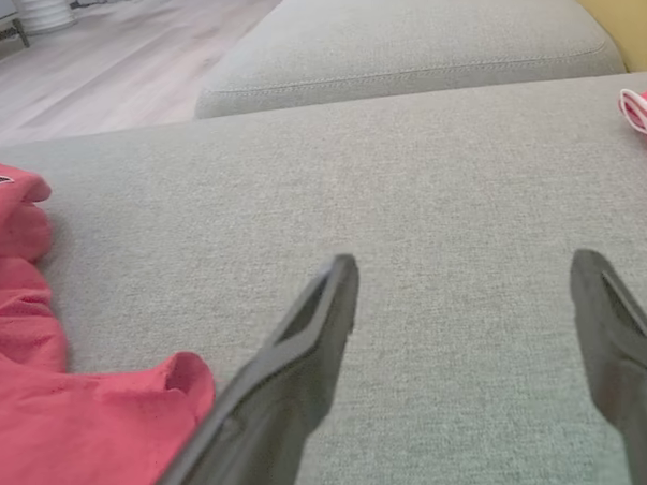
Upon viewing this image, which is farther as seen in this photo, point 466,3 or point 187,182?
point 466,3

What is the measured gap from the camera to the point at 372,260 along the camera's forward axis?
24.7 cm

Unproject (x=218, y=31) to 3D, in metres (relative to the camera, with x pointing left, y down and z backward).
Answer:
(0.470, -0.974, -2.588)

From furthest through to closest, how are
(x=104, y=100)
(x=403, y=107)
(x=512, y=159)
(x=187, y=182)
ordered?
(x=104, y=100) > (x=403, y=107) > (x=187, y=182) > (x=512, y=159)

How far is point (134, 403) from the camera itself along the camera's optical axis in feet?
0.674

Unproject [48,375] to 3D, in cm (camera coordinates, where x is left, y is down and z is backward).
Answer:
(9.8, 4.8, -22.2)

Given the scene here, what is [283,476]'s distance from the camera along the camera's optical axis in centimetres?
7.6

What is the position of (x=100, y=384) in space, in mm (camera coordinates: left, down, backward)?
(80, 52, -221)

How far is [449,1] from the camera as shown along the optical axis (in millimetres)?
730

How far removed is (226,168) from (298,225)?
0.099 metres

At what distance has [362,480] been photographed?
0.565 ft

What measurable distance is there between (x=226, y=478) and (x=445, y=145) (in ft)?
0.939

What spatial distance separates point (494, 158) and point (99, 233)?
224mm

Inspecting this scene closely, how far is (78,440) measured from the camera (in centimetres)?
20.2

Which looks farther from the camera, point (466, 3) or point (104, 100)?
point (104, 100)

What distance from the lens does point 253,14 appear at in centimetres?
282.5

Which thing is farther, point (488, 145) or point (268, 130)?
point (268, 130)

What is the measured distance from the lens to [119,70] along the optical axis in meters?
2.277

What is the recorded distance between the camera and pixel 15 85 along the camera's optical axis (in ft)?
7.783

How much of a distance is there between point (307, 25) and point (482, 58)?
0.273 m

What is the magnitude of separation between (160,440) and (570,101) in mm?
330

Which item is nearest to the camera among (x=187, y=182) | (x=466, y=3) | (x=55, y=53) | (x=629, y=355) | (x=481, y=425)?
(x=629, y=355)

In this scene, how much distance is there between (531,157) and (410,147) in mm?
78
